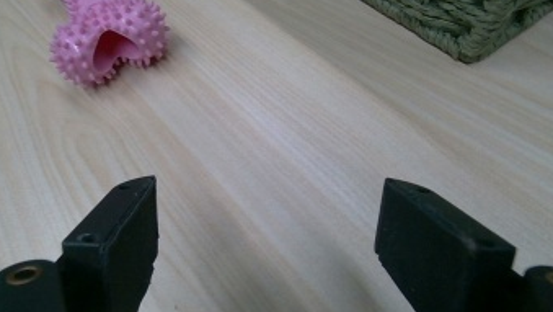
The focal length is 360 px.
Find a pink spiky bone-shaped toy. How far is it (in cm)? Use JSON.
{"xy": [111, 35], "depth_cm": 17.5}
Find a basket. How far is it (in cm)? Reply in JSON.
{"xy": [467, 13], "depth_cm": 14.1}
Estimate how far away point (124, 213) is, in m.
0.08
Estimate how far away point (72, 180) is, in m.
0.16
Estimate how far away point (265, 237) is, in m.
0.13
